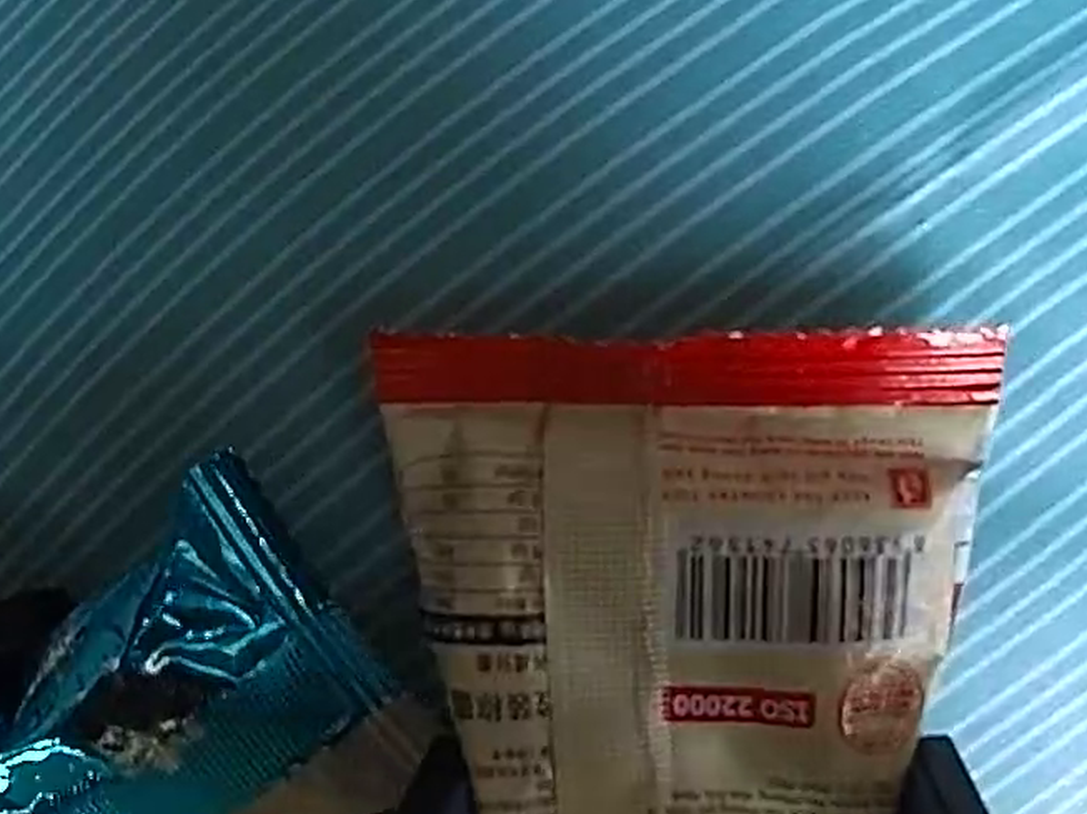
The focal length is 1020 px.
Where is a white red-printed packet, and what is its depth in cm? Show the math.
Position in the image: (691, 560)
Opposite edges: (433, 648), (946, 645)
Apparent size = sqrt((946 - 433)^2 + (648 - 645)^2) = 513 px
True size ≈ 5.6 cm
Distance from the camera = focal length * true size / apparent size = 1020 * 5.6 / 513 = 11.1 cm
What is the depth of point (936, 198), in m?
0.128
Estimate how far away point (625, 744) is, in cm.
11.0
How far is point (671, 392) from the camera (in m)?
0.103
